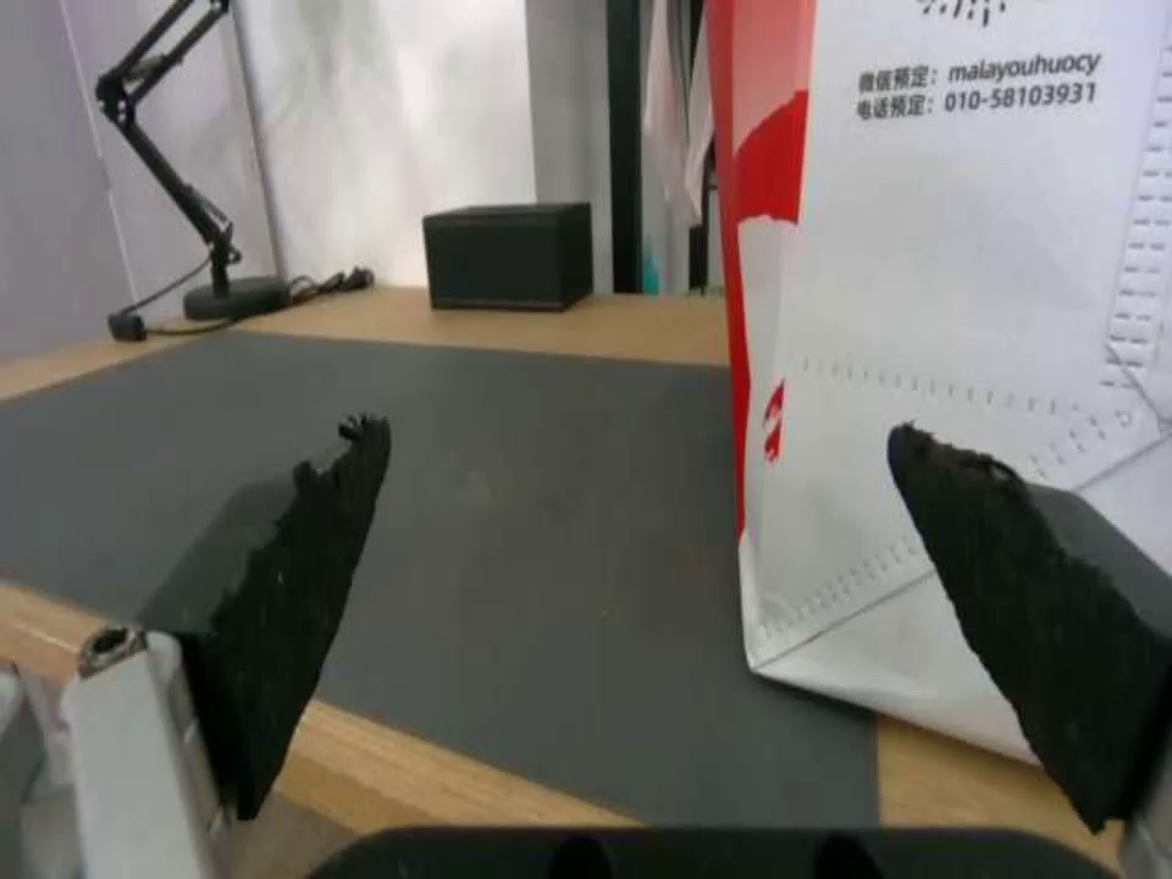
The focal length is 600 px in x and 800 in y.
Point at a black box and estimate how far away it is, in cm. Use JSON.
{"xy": [523, 258], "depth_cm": 76.6}
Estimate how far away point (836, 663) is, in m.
0.225
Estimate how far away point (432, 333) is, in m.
0.722
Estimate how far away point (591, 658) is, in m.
0.261
